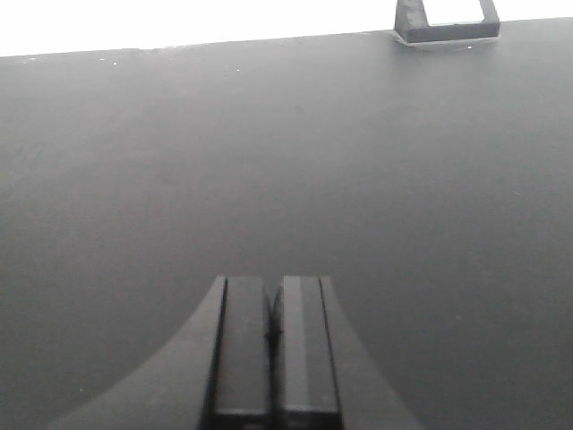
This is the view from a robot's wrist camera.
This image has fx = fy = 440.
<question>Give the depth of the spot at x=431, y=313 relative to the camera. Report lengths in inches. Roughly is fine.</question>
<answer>11</answer>
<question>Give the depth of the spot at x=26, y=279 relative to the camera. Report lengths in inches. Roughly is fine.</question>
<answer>13</answer>
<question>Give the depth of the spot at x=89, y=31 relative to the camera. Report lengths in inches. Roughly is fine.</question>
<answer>33</answer>
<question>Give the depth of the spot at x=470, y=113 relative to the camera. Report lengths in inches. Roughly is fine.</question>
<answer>20</answer>
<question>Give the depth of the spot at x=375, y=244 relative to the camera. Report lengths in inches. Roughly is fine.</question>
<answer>13</answer>
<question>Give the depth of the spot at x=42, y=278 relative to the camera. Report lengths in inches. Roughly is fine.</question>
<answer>13</answer>
